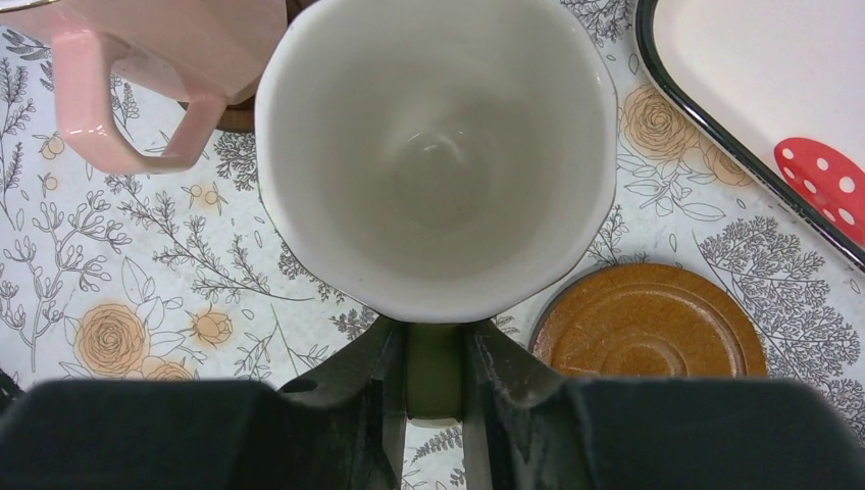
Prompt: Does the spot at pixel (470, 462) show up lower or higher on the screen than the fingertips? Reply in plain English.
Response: The spot at pixel (470, 462) is lower in the frame.

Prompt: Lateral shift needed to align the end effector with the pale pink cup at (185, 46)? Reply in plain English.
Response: Centering the tool tip on the pale pink cup at (185, 46) calls for a sideways translation of 8.2 centimetres to the left.

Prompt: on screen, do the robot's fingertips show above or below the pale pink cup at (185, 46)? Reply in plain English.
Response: In the image, the robot's fingertips are below the pale pink cup at (185, 46).

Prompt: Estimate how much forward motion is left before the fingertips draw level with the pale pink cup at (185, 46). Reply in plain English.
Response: Counting only the direction the gripper points, the pale pink cup at (185, 46) is ahead of the jaw tips by 6.2 centimetres.

